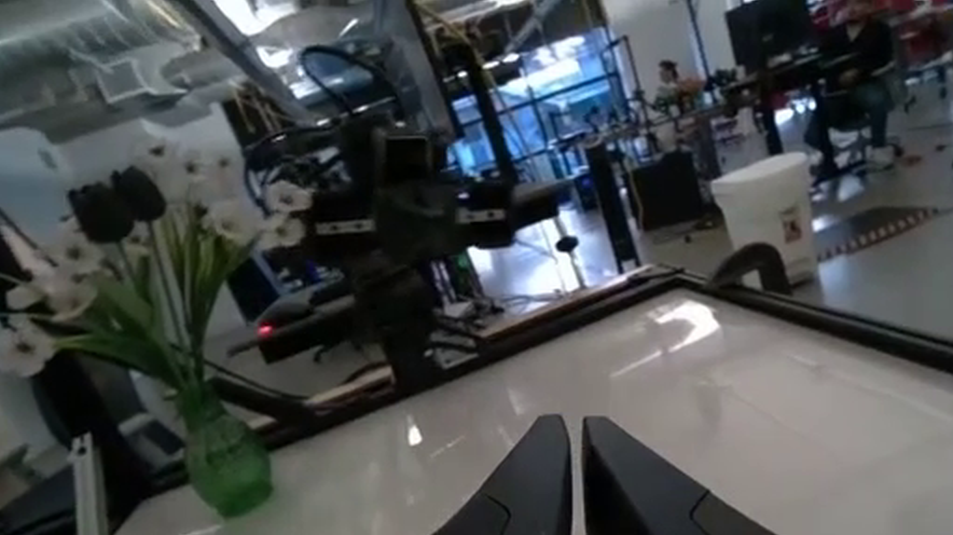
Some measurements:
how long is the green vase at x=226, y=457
11.8 centimetres.

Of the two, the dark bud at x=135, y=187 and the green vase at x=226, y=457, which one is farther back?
The green vase.

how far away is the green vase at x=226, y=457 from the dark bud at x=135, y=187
26.1 centimetres.

